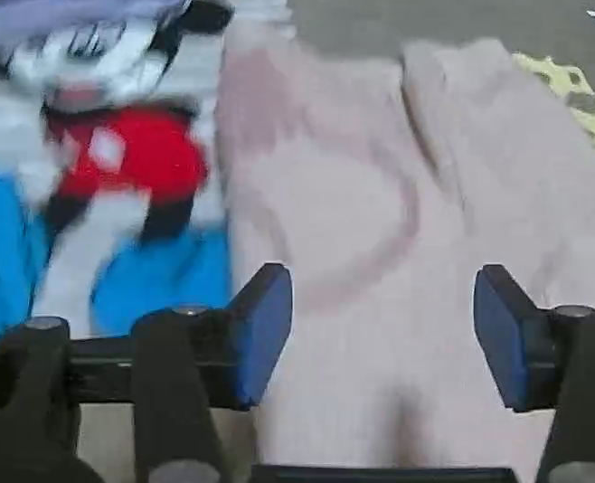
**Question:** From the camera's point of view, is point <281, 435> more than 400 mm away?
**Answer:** No

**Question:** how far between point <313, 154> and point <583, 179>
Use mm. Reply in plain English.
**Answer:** Close to 146 mm.

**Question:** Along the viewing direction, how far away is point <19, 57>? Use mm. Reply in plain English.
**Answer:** Its depth is about 401 mm.

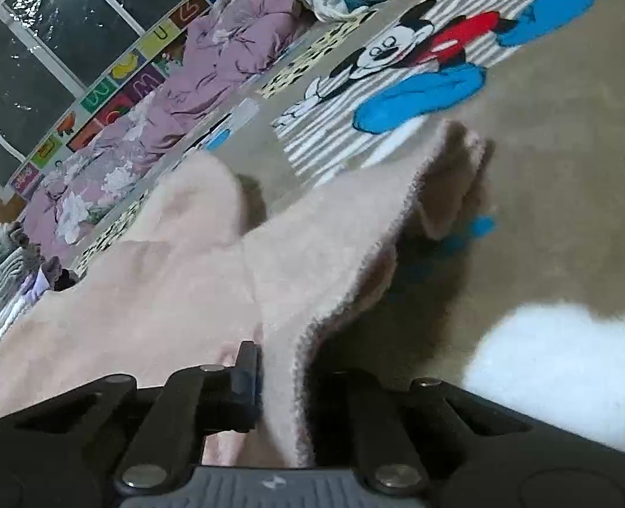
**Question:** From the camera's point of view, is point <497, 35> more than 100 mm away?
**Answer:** Yes

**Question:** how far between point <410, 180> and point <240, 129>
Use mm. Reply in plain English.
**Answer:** Close to 553 mm.

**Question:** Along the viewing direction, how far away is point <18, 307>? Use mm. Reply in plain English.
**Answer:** Its depth is about 527 mm.

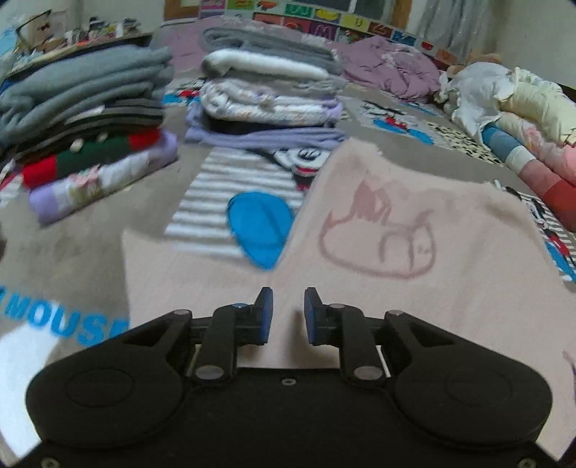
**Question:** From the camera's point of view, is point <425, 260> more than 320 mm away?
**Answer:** No

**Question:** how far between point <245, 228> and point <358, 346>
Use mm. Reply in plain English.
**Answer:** Close to 207 mm.

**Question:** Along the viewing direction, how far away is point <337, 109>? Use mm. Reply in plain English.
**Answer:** Its depth is about 437 mm.

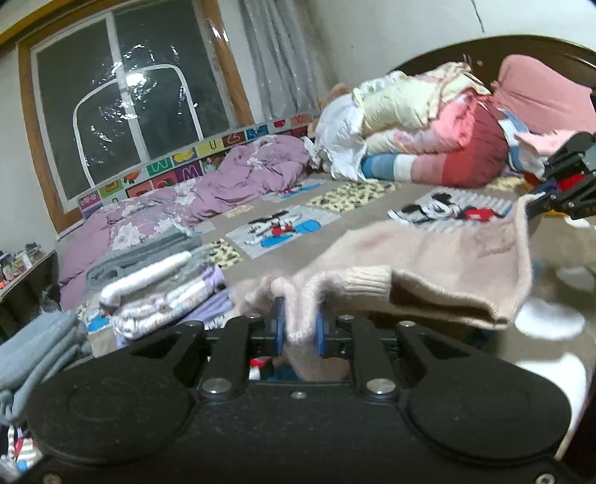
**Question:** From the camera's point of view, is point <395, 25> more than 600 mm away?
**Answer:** Yes

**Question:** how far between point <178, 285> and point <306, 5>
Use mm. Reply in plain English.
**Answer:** Close to 2277 mm.

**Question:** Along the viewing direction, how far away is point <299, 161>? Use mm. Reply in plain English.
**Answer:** Its depth is about 1507 mm.

